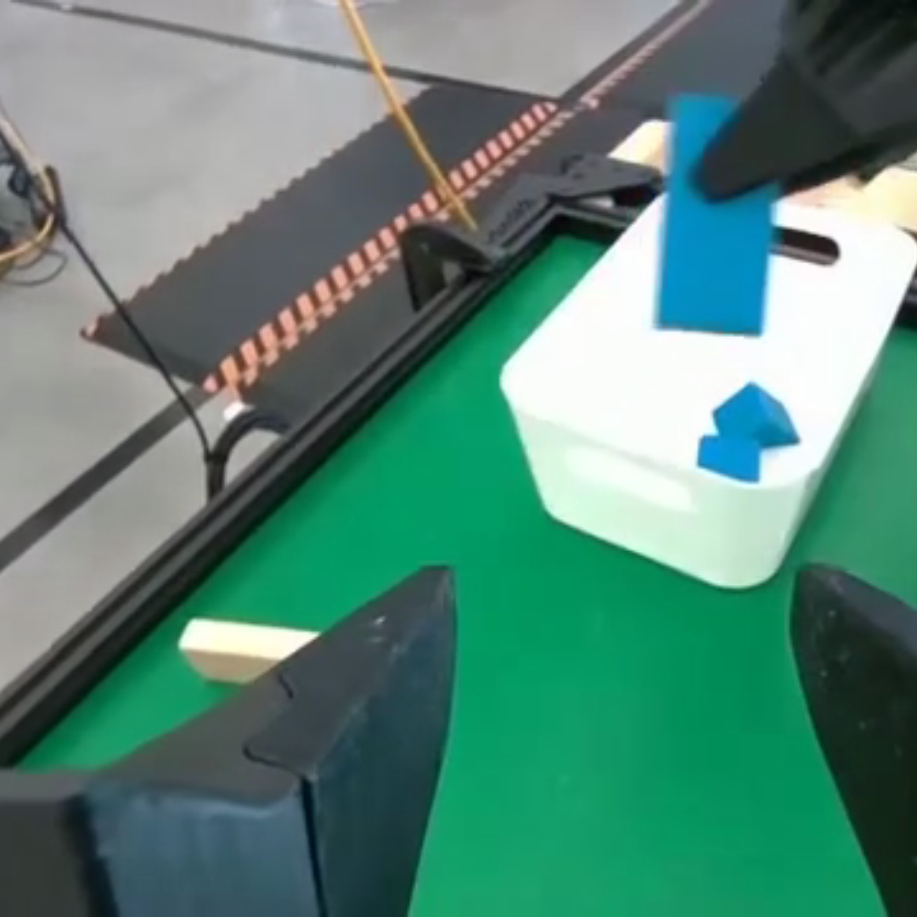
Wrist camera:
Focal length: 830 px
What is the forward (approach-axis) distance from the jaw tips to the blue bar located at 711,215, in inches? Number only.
5.3
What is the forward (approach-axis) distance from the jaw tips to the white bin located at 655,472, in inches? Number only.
8.3
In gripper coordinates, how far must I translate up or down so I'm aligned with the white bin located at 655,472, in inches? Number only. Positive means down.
2.3
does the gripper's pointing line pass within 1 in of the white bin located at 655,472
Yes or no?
no
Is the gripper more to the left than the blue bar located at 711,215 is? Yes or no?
yes
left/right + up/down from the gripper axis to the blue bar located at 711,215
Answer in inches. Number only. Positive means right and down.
1.3, -1.7
